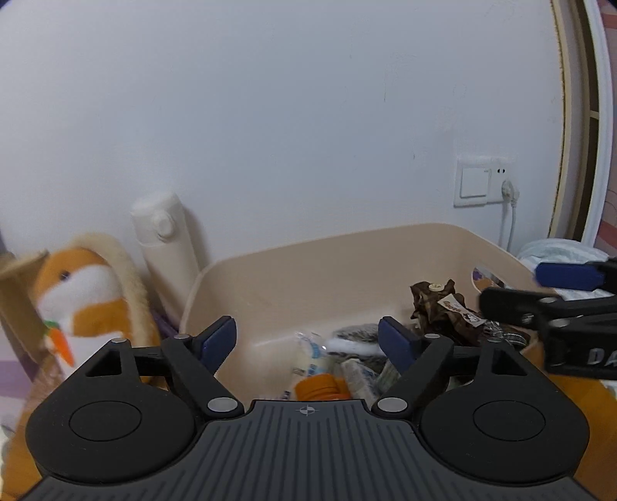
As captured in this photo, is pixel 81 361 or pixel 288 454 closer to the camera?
pixel 288 454

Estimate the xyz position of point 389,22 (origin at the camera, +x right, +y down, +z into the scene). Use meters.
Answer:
(0.114, -0.321, 0.294)

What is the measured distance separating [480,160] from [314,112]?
305 mm

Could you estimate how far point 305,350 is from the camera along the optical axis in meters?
0.29

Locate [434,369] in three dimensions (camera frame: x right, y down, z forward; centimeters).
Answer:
(3.7, 3.5, 7.4)

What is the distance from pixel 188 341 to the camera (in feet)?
0.33

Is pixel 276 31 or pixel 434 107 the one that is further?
pixel 434 107

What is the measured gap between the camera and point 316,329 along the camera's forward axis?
13.34 inches

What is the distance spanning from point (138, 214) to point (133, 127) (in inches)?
4.66

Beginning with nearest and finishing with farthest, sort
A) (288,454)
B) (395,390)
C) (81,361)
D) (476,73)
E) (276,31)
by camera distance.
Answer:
(288,454)
(395,390)
(81,361)
(276,31)
(476,73)

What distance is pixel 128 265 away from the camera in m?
0.24

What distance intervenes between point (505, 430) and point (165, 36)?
425 mm

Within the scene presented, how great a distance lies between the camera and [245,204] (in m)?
0.37

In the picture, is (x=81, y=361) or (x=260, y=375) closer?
(x=81, y=361)

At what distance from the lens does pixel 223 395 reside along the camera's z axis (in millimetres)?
65

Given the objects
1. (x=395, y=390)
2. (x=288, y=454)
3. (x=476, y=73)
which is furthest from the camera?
(x=476, y=73)

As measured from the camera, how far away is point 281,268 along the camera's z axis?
0.983 feet

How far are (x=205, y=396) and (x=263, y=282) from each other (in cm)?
23.8

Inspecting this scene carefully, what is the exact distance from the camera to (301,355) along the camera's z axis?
29.3 cm

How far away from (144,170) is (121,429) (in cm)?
35.0

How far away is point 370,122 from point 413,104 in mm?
78

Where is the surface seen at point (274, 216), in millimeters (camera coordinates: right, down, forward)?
(-45, -48, 386)

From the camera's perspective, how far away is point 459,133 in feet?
1.29
